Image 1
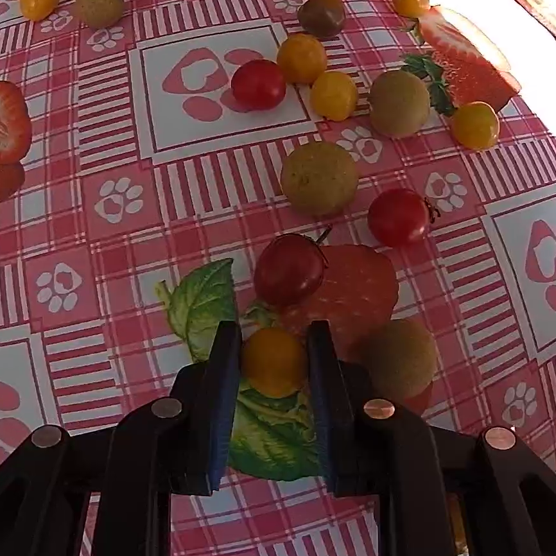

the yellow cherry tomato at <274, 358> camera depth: 11 cm
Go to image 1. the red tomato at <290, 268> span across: 2 cm
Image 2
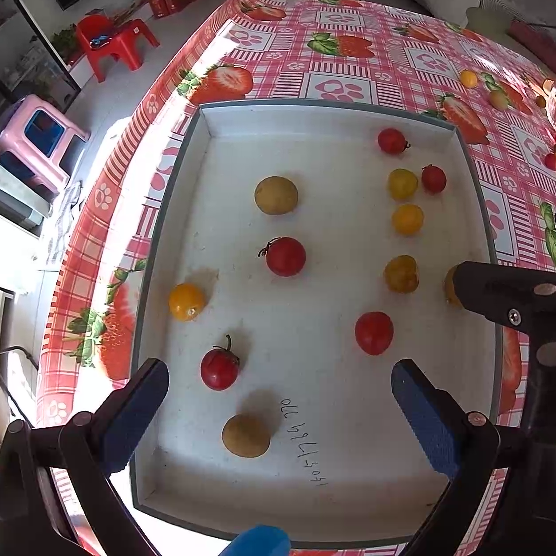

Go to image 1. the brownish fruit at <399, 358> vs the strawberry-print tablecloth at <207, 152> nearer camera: the brownish fruit
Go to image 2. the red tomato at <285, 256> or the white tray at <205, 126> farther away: the white tray
